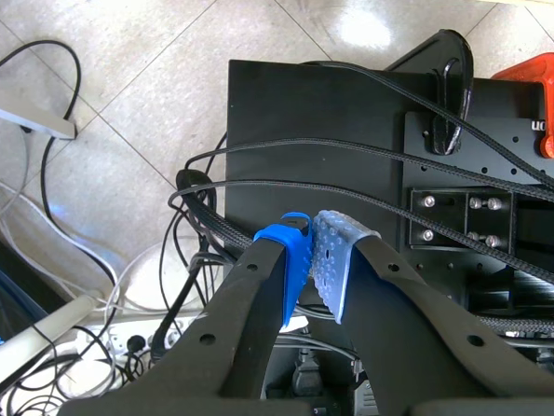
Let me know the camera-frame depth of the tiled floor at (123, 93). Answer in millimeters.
816
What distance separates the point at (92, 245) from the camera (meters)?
0.823
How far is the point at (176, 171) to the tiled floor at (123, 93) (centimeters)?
20.5
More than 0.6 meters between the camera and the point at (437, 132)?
No.
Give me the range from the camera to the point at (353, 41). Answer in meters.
0.860
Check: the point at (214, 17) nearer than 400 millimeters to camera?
No.
